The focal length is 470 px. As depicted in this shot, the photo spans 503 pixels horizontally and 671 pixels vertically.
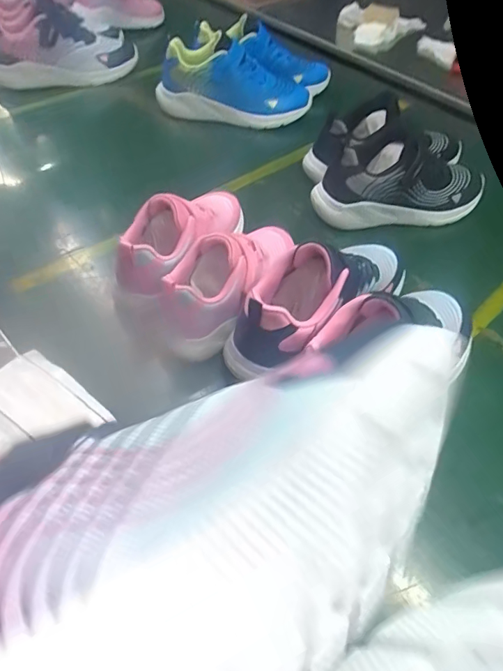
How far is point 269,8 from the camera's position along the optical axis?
39.02 inches

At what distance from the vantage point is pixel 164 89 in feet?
2.386

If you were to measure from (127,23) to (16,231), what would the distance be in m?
0.451

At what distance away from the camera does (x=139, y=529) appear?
11.4 cm

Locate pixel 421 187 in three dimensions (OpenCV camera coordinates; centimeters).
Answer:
(20.3, -17.6, 56.0)

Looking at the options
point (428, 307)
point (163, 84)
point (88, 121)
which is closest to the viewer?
point (428, 307)

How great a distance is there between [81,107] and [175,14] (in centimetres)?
34.6

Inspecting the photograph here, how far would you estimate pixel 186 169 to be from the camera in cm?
86.4

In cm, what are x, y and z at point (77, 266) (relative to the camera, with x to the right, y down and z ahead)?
(-19.6, -7.7, 52.8)

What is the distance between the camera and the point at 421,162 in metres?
0.543

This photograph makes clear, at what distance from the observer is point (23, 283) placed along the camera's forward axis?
0.502m

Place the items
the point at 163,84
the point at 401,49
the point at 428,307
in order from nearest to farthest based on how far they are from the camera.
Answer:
the point at 428,307
the point at 163,84
the point at 401,49

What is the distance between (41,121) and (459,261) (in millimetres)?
762

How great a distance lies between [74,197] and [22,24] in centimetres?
27.9

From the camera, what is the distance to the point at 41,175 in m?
0.876

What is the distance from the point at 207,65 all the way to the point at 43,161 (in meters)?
0.363

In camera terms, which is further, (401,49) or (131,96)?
(401,49)

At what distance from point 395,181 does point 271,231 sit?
0.516ft

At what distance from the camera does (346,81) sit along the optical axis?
2.660 feet

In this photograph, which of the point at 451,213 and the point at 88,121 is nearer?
the point at 451,213

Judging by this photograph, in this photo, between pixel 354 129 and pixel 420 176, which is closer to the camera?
pixel 420 176

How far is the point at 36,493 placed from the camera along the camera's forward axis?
12.1 cm

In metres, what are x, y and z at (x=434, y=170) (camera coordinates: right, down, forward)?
(0.220, -0.198, 0.562)
